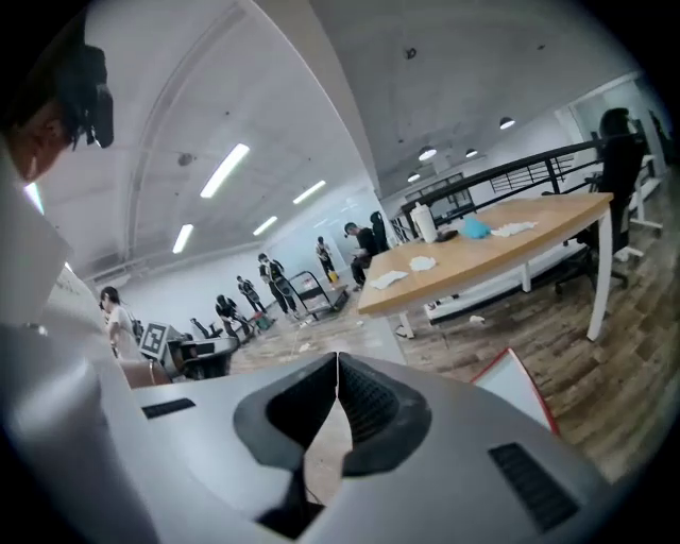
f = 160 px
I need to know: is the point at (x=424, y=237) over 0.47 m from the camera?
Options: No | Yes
Yes
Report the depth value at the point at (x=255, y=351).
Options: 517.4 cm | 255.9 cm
255.9 cm
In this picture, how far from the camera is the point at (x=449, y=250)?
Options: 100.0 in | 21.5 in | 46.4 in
21.5 in
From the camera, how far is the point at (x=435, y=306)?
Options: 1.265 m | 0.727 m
1.265 m
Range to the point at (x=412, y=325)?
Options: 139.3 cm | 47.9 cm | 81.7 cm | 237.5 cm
139.3 cm
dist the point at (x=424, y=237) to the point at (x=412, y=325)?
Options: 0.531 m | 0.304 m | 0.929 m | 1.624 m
0.929 m
